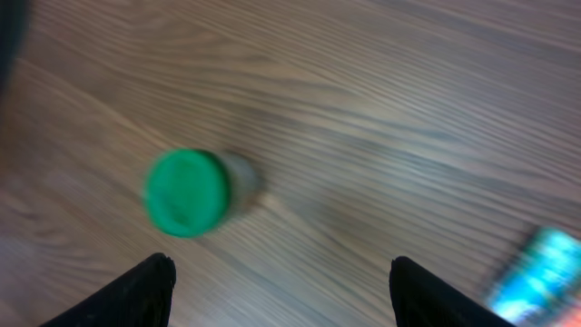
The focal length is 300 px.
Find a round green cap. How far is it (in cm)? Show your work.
Location: (186, 195)
Opposite edges: (187, 149), (187, 236)
Apparent size = 236 - 149 = 87 px
Physical size ~ 6.3 cm
Distance from the camera = focal length * physical size / apparent size = 300 * 6.3 / 87 = 21.7 cm
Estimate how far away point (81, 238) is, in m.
0.340
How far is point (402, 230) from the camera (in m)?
0.251
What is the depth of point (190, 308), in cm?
30.0
